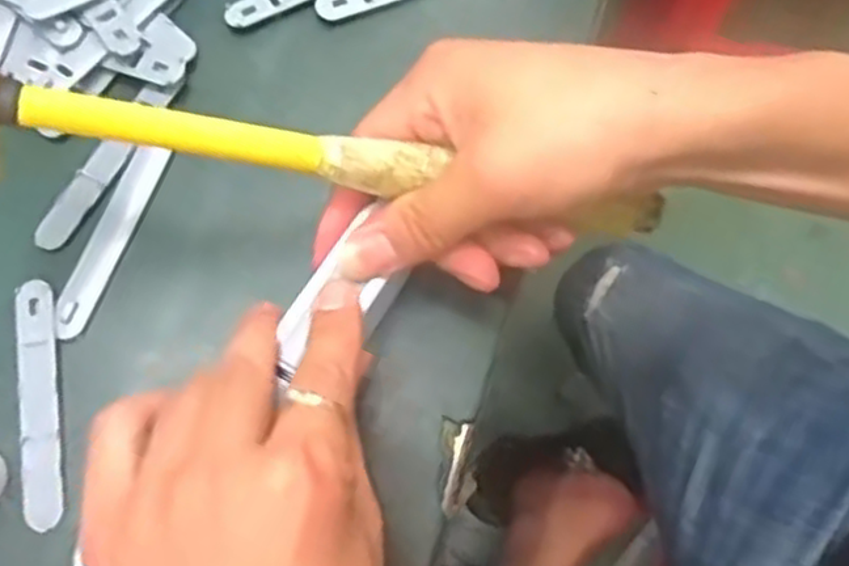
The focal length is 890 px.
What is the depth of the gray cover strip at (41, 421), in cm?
34.2
